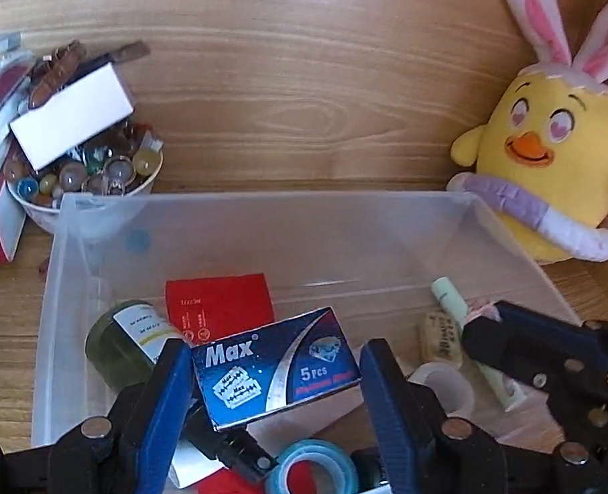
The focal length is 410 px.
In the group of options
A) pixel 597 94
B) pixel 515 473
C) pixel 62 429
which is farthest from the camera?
pixel 597 94

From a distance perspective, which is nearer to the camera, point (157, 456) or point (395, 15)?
point (157, 456)

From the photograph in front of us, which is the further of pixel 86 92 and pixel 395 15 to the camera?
pixel 395 15

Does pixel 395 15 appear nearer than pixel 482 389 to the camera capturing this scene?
No

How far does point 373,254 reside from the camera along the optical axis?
0.27 metres

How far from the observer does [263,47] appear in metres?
0.29

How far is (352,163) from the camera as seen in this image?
0.38m

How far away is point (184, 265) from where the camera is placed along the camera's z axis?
224 mm

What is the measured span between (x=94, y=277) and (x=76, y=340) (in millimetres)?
64

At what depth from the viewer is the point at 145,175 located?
0.804ft

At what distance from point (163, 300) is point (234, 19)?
0.20 metres

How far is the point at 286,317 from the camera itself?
24.8 centimetres

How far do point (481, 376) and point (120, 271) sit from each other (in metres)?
0.23

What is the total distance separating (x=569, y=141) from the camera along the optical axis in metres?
0.27

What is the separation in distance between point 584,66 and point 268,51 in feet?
0.94

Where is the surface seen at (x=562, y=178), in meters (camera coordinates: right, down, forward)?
(0.205, -0.053, 0.277)

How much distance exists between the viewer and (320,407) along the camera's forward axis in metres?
0.19

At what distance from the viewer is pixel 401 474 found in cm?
7.6

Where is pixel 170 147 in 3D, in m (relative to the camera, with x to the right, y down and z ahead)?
(-0.107, -0.081, 0.313)

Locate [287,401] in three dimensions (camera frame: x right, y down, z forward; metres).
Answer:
(-0.004, 0.044, 0.113)

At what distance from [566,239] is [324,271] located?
18.7cm

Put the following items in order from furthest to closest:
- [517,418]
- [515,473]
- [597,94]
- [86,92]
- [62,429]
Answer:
[597,94] → [517,418] → [86,92] → [62,429] → [515,473]

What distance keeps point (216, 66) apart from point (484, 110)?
273mm
